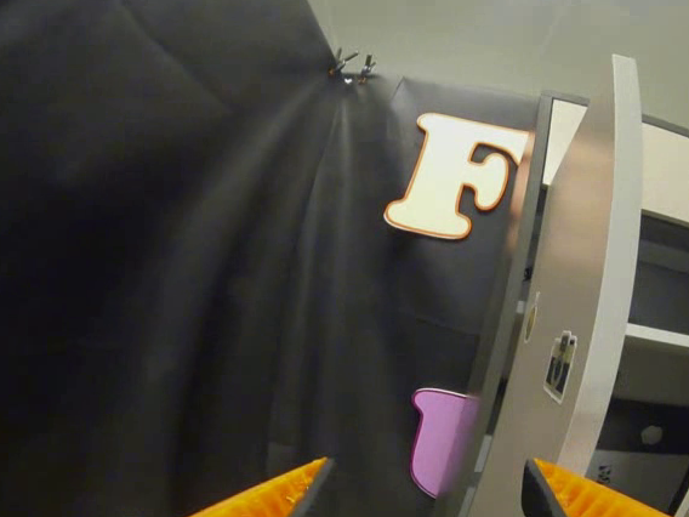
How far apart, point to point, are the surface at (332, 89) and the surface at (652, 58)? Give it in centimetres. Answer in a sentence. The actual distance between the surface at (332, 89) and the surface at (652, 58) is close to 148 cm.
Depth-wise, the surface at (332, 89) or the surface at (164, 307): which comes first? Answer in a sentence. Checking the surface at (332, 89) against the surface at (164, 307), the one with less depth is the surface at (164, 307).
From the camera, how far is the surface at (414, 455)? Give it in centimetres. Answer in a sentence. The photo places the surface at (414, 455) at a depth of 63 cm.
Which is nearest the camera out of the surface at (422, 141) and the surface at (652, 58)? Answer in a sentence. When the surface at (422, 141) and the surface at (652, 58) are compared by distance to the camera, the closer is the surface at (422, 141).
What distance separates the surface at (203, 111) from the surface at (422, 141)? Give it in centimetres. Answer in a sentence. Taking depth into account, the surface at (203, 111) and the surface at (422, 141) are 47 cm apart.
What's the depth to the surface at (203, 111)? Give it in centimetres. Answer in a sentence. Relative to the camera, the surface at (203, 111) sits at a depth of 45 cm.
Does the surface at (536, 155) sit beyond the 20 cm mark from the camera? yep
